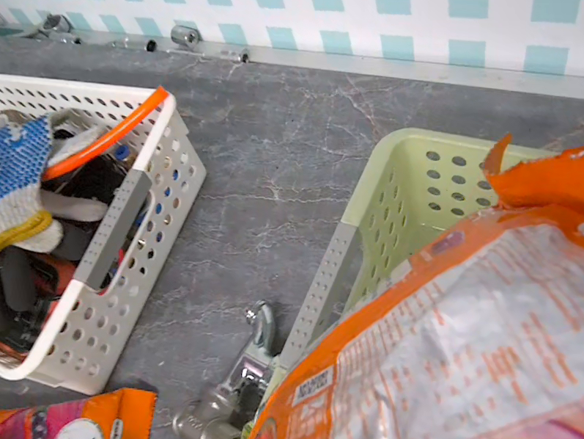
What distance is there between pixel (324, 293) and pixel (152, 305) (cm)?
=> Approx. 18.4 centimetres.
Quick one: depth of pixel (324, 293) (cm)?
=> Approx. 25.2 centimetres.
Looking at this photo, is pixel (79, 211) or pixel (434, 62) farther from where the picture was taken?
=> Pixel (434, 62).
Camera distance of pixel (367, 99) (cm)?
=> Approx. 42.3 centimetres.
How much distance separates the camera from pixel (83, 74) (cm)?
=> Approx. 56.4 centimetres.
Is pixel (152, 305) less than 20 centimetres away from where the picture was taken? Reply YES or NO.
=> NO.
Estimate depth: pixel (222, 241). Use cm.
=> Approx. 39.2 centimetres.
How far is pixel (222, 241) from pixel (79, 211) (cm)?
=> Approx. 11.2 centimetres.
